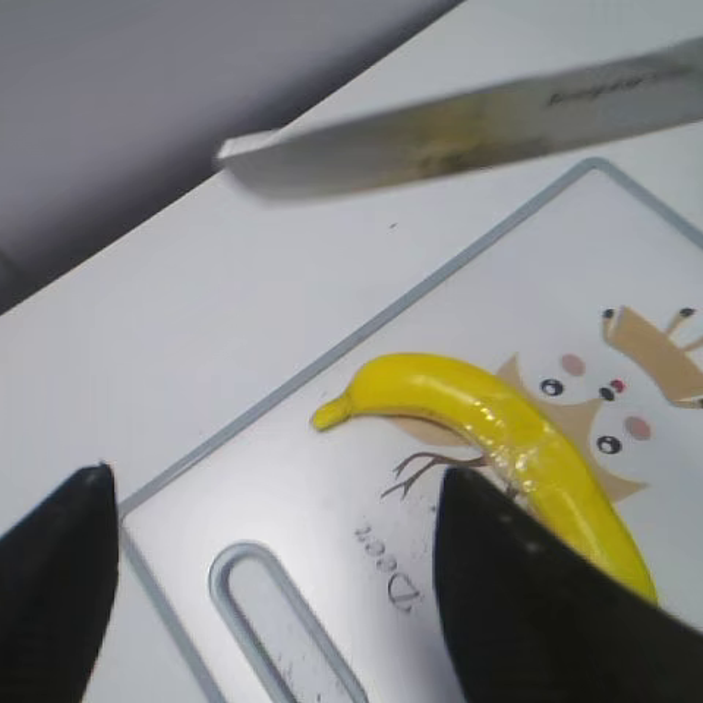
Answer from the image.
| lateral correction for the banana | right |
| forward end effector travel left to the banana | 0.227 m |
